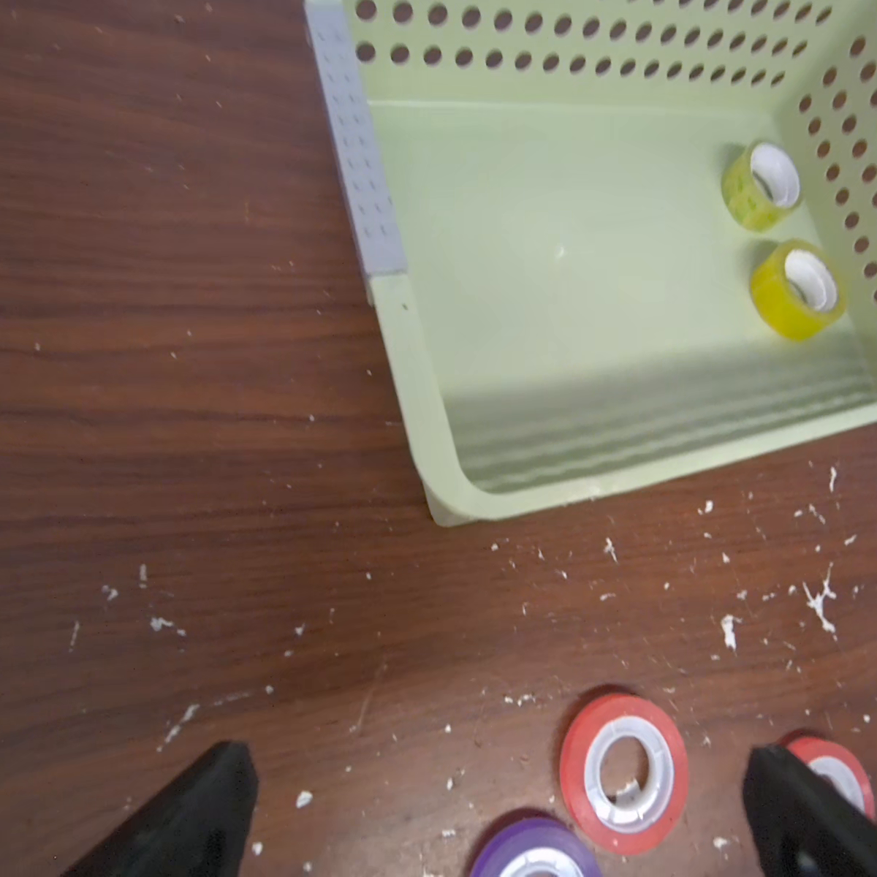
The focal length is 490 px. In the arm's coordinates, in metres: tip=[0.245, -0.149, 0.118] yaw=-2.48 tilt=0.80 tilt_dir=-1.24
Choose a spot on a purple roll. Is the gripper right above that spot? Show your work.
Purple roll: pixel (533, 848)
Spot straight below the gripper: (418, 685)
Offset right in the picture: about 0.043 m
Offset up in the picture: about -0.054 m
Picture right, in the arm's axes = (cos(yaw), sin(yaw)) = (cos(-2.48), sin(-2.48)) = (-0.789, -0.614)
Picture up, in the arm's axes = (-sin(yaw), cos(yaw)) = (0.614, -0.789)
Move = offset right * picture right + offset up * picture up = 0.043 * (-0.789, -0.614) + (-0.054) * (0.614, -0.789) = (-0.067, 0.016) m
New position = tip + move = (0.245, -0.149) + (-0.067, 0.016) = (0.178, -0.133) m
Length of the move = sqrt((-0.067)^2 + 0.016^2) = 0.069 m
Lined up (within 0.02 m)? 0.069 >= 0.02, so no
